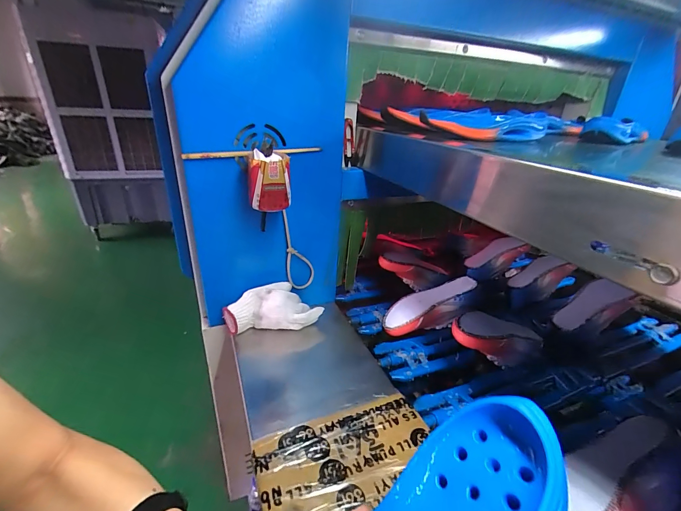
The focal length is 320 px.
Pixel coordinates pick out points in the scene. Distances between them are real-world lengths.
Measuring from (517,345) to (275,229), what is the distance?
49.0cm

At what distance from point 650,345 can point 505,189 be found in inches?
20.26

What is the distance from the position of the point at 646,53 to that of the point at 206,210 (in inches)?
43.73

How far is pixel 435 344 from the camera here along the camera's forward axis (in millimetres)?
689

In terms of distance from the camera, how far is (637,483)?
1.251ft

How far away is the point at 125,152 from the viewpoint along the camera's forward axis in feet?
7.860

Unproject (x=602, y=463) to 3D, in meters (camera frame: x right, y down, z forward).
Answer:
(0.330, 0.262, 0.409)

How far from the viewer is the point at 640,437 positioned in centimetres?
42.5

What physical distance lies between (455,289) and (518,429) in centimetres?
53.9

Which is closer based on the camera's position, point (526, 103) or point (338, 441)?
point (338, 441)

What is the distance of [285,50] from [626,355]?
92.7cm

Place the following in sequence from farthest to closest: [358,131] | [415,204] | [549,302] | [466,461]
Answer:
[549,302], [415,204], [358,131], [466,461]

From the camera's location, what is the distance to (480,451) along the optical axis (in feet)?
0.735

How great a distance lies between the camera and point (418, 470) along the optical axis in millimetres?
226

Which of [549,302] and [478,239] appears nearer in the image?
[549,302]

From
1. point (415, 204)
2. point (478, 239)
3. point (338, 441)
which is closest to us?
point (338, 441)

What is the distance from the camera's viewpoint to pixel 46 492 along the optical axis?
10.99 inches

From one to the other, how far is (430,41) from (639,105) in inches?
28.44

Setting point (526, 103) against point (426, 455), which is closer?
point (426, 455)

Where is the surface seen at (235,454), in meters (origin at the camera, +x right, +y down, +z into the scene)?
(-0.279, 0.531, 0.863)

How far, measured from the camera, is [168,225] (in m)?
2.549

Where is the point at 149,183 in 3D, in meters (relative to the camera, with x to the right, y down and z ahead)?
(-1.443, -0.542, 2.446)

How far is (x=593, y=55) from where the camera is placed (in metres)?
0.795
